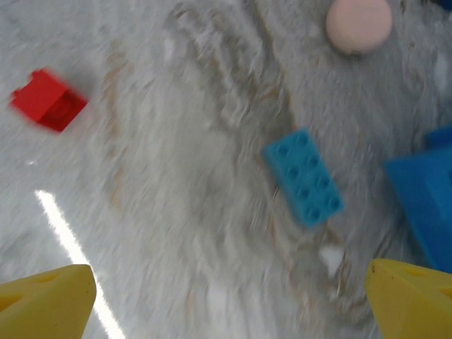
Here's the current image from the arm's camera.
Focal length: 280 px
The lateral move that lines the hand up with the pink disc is 97 millimetres right.
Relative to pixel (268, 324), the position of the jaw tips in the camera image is higher.
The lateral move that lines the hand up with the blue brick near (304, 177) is 53 millimetres right.
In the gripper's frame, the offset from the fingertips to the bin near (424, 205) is 125 millimetres right, 23 millimetres down and 78 millimetres forward.
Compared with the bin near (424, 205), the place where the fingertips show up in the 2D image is lower.
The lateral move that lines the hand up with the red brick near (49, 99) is 108 millimetres left.
